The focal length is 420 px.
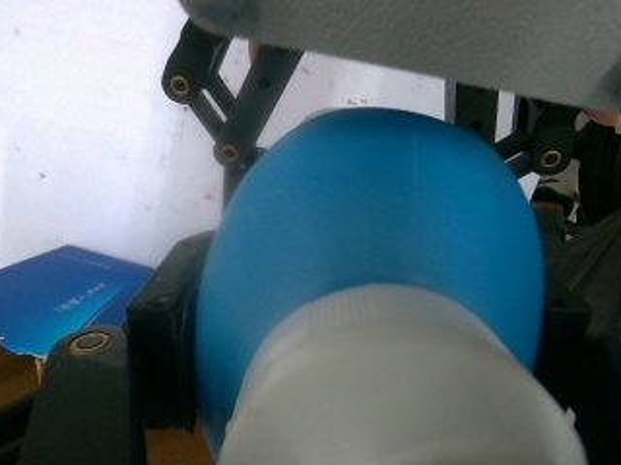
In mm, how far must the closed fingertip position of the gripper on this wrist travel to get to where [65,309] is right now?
244

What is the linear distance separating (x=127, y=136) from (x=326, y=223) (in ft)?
1.126

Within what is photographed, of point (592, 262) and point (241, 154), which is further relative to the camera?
point (592, 262)

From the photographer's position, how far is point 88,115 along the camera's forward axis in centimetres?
35.7

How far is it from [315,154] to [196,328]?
40 mm

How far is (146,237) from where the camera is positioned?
380mm

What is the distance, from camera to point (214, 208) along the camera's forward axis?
1.214ft

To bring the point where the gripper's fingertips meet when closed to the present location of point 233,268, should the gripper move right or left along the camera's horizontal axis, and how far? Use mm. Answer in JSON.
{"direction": "left", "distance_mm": 19}

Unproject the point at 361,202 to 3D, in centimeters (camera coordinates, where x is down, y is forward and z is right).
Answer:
(-0.5, 6.9, 0.8)

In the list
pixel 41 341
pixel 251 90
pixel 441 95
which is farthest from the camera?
pixel 441 95

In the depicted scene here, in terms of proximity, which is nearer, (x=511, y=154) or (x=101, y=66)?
(x=511, y=154)

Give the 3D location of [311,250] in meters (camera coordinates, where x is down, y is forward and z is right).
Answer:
(0.003, 0.068, 0.000)

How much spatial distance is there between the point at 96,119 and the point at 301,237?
0.357 m

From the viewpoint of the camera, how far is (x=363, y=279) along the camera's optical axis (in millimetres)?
65

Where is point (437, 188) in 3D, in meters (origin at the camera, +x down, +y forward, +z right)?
(-0.007, 0.070, 0.021)

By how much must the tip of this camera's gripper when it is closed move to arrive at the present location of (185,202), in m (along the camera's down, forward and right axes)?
(-0.034, 0.256, -0.117)

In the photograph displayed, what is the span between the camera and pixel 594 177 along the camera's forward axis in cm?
55.6

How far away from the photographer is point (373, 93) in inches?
13.34

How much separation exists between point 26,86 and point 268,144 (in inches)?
8.60

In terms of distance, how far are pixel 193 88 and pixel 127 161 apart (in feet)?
0.920

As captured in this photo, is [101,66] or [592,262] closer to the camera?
[101,66]

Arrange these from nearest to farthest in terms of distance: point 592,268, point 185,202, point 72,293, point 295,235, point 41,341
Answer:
point 295,235 < point 41,341 < point 72,293 < point 185,202 < point 592,268

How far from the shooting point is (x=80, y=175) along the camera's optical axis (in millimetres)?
370

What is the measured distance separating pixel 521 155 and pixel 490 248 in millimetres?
59

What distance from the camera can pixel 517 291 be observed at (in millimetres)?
73

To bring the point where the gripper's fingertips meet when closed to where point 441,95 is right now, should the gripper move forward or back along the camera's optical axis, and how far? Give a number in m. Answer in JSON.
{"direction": "forward", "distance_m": 0.222}

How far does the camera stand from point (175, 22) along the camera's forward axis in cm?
33.5
